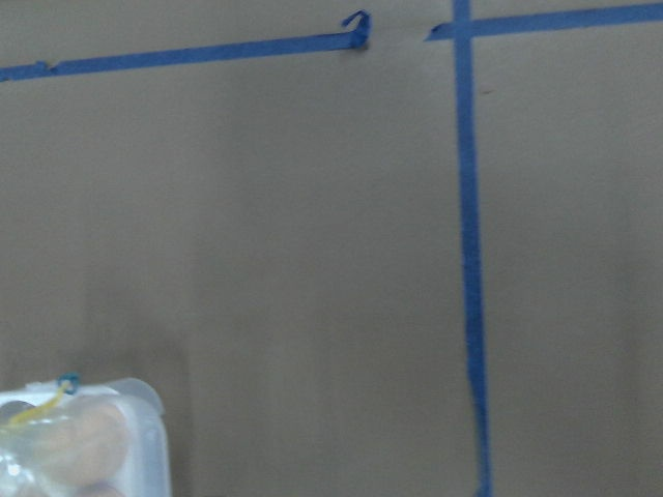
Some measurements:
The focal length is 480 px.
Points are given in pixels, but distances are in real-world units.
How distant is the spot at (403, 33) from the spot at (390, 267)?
0.135 m
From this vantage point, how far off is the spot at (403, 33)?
0.276 m
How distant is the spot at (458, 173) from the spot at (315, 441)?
0.170 m
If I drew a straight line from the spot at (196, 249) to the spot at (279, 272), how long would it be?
0.054 m
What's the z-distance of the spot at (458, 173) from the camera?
0.266 m
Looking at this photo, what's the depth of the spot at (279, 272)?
0.280 m
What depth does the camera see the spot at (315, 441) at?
0.269 m
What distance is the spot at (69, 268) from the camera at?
0.302 m
